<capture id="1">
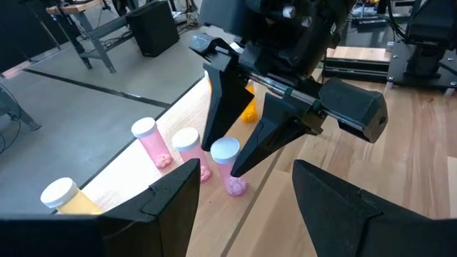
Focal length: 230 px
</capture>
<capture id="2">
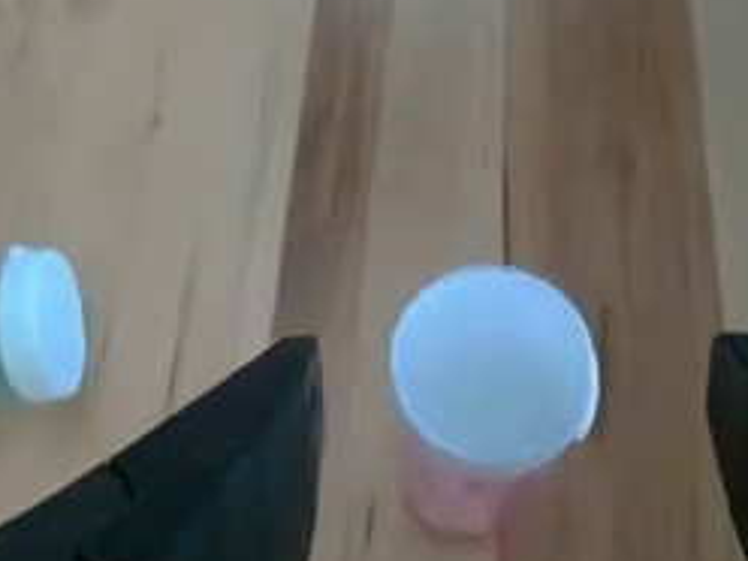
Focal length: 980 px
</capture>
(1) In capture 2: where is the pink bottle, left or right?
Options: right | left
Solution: right
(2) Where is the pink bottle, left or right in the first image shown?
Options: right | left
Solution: left
